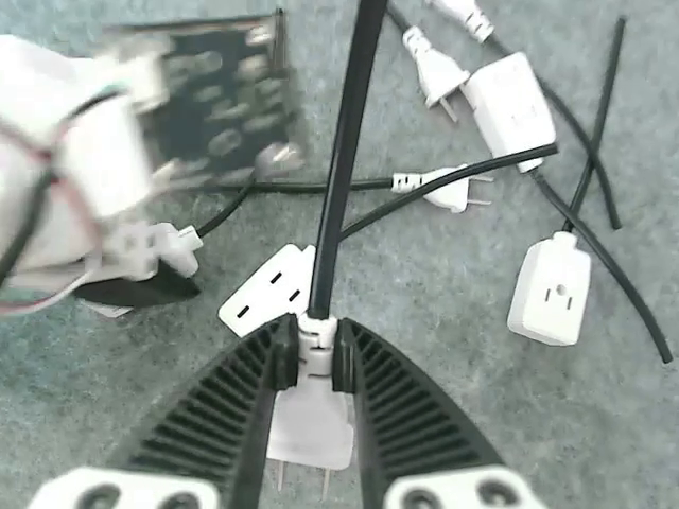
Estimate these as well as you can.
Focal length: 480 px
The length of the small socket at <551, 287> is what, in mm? 59 mm
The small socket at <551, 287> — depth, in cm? 23.9 cm
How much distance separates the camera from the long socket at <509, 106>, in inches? 9.5 in
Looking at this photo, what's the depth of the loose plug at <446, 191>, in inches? 9.6 in
